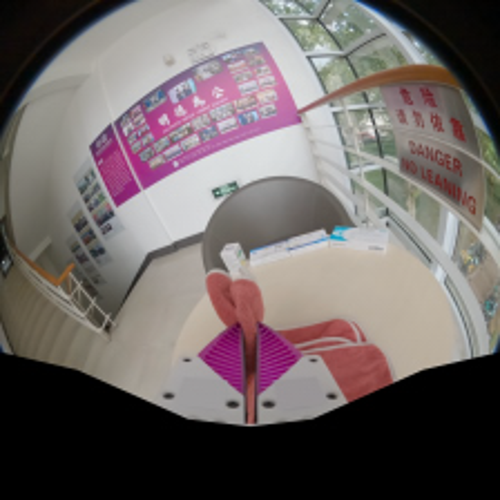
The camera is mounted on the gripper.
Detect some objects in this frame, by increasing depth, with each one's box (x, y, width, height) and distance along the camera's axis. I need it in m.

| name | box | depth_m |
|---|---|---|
| small white box | [330, 225, 58, 27] | 0.453 |
| small white box | [288, 230, 40, 24] | 0.513 |
| small white box | [221, 243, 31, 36] | 0.514 |
| small white box | [250, 241, 40, 25] | 0.521 |
| gray chair | [203, 176, 150, 96] | 1.115 |
| purple wall poster | [116, 42, 185, 146] | 1.620 |
| purple wall poster | [89, 125, 52, 83] | 1.925 |
| green exit sign | [212, 181, 27, 18] | 2.271 |

